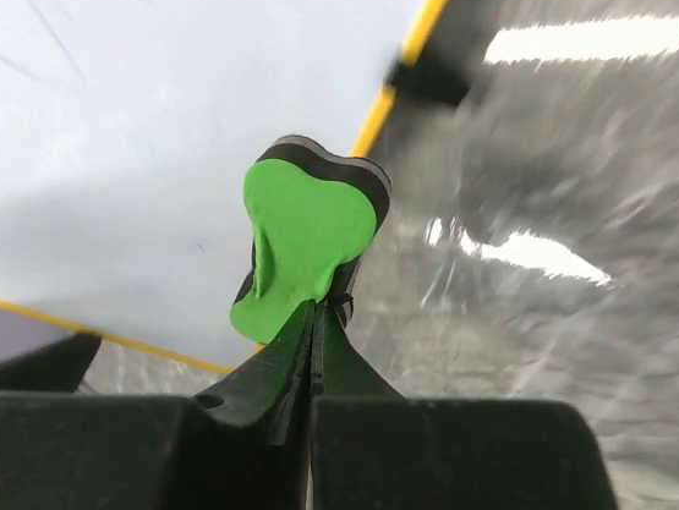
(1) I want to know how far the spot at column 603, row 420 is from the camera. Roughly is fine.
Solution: The distance from the camera to the spot at column 603, row 420 is 0.18 metres.
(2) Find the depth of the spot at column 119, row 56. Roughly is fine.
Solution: The depth at the spot at column 119, row 56 is 0.17 metres.
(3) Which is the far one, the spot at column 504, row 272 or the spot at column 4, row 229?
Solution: Between the spot at column 504, row 272 and the spot at column 4, row 229, the object deeper in the scene is the spot at column 4, row 229.
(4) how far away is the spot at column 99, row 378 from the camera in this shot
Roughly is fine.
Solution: The spot at column 99, row 378 lies at roughly 0.56 metres from the camera.
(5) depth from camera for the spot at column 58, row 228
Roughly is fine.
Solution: The z-distance from the camera to the spot at column 58, row 228 is 0.22 metres.
